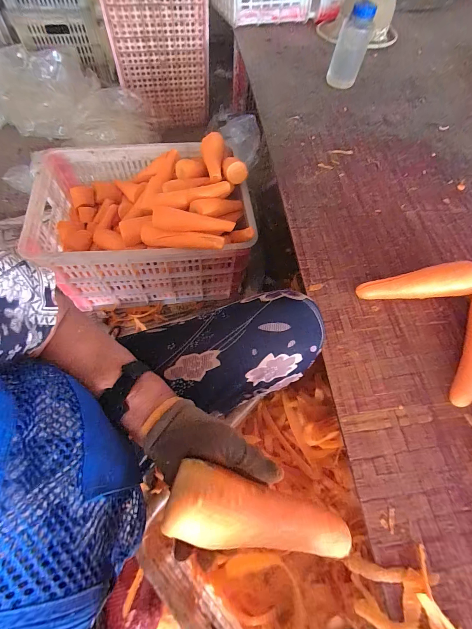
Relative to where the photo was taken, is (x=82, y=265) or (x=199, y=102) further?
(x=199, y=102)

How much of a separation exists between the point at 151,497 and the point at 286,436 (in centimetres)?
23.9

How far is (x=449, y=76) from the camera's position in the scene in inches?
31.75

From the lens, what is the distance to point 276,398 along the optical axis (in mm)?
579

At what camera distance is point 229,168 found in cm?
63.1

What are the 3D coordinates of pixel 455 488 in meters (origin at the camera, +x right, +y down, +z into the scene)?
(0.270, 0.211, 0.385)

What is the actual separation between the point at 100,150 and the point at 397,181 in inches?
28.89

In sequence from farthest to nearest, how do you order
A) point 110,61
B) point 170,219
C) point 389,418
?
point 110,61 → point 170,219 → point 389,418

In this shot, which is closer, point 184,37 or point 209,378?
point 209,378

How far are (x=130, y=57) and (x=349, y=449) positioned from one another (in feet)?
4.364

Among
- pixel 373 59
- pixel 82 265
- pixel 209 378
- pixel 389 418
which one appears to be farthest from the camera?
pixel 373 59

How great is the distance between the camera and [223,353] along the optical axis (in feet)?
1.182

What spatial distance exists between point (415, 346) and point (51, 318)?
50.2 cm

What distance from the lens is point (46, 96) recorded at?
0.949 m

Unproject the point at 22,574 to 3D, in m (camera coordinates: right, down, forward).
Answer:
(-0.148, 0.176, 0.213)

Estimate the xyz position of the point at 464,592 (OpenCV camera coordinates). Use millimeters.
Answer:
(245, 295, 349)

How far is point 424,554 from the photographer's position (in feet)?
1.160

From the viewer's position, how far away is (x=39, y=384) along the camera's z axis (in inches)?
10.64

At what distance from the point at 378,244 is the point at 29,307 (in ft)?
1.802

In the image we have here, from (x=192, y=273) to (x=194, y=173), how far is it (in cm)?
24.6

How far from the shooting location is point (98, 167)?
29.51 inches

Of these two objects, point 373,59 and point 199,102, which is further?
point 199,102

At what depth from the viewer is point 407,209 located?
57.2cm
